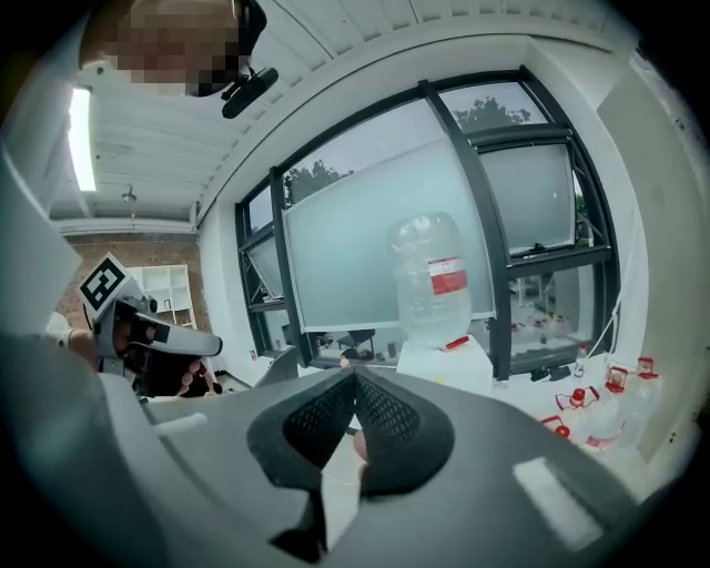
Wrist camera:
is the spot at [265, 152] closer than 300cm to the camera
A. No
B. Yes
B

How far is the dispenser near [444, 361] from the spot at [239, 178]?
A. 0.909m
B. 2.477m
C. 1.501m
B

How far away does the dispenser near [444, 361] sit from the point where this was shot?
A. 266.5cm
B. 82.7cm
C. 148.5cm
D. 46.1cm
D

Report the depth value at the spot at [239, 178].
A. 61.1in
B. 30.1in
A

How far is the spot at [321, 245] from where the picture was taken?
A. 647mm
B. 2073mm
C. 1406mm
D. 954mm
C

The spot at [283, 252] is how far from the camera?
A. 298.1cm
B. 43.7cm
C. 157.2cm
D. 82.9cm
C

